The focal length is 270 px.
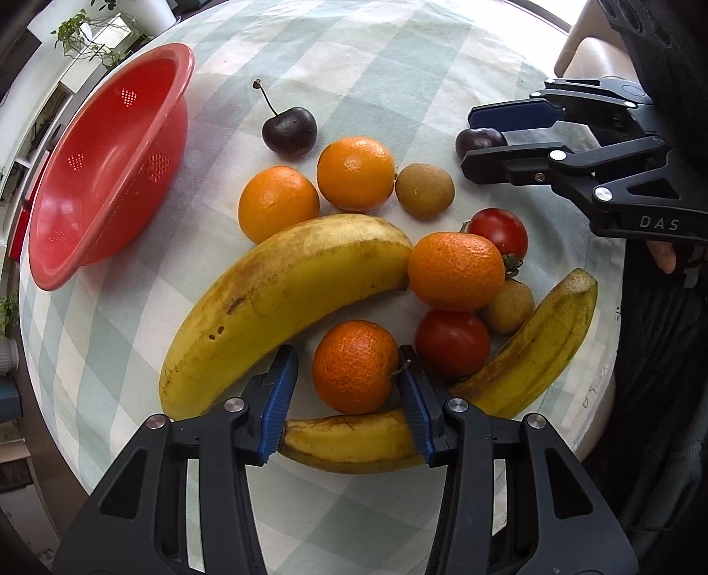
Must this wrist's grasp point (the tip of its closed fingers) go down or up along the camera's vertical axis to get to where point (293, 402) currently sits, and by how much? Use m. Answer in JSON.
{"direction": "down", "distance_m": 0.026}

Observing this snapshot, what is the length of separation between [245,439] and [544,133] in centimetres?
23.4

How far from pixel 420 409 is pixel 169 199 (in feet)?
0.612

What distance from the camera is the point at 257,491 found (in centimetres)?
12.3

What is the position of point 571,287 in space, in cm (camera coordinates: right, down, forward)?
(8.2, 0.2, 7.4)

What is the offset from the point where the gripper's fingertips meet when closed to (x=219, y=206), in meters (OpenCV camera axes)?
(-0.074, -0.080, 0.016)

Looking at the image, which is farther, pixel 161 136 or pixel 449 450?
pixel 161 136

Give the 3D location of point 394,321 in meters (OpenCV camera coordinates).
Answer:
(0.024, 0.018, 0.129)

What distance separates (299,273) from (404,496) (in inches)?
5.18

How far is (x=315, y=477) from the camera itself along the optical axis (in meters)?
0.122

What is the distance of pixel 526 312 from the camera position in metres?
0.104

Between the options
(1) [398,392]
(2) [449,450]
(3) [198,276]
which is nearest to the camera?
(2) [449,450]

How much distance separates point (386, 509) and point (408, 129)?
0.725 feet

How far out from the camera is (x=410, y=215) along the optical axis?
13.5cm

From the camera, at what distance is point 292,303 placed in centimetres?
9.6

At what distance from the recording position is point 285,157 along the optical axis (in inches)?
5.74

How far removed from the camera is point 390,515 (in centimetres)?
11.3

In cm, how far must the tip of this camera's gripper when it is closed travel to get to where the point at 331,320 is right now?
1.8

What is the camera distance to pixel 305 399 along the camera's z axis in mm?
129

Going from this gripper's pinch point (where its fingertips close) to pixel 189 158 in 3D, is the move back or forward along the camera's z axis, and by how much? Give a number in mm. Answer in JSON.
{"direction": "forward", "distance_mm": 23}

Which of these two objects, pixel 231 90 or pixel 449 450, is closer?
pixel 449 450

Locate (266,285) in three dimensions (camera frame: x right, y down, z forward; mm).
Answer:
(-27, 1, 91)

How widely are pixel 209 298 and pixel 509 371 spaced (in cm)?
12.1

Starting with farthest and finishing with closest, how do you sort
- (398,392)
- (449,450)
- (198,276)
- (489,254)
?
(198,276)
(398,392)
(489,254)
(449,450)

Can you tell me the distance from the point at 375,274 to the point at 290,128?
0.092 metres

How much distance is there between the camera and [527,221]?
12.6cm

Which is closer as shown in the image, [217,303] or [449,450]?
[449,450]
